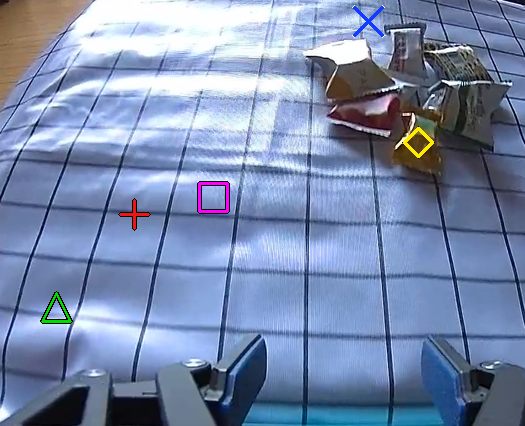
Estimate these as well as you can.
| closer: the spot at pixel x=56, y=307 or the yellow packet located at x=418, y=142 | spot at pixel x=56, y=307 |
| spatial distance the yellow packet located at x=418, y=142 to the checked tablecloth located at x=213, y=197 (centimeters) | 13.4 |
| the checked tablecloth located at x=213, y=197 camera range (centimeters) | 27.6 |
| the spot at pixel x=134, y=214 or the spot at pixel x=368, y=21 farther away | spot at pixel x=368, y=21 |
